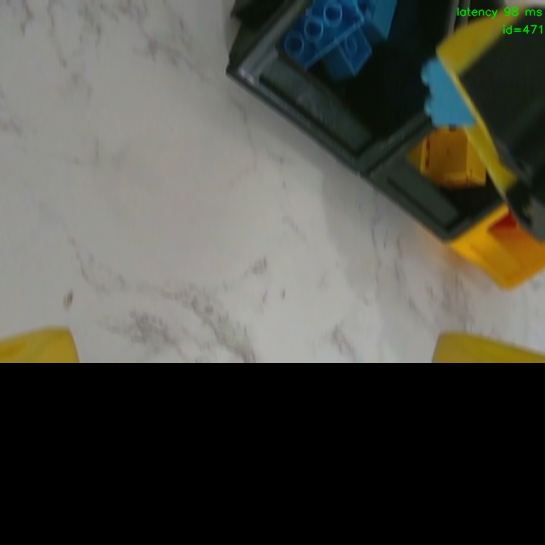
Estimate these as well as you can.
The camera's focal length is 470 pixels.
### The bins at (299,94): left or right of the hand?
I'm going with right.

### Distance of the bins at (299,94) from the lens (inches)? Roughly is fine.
About 11 inches.

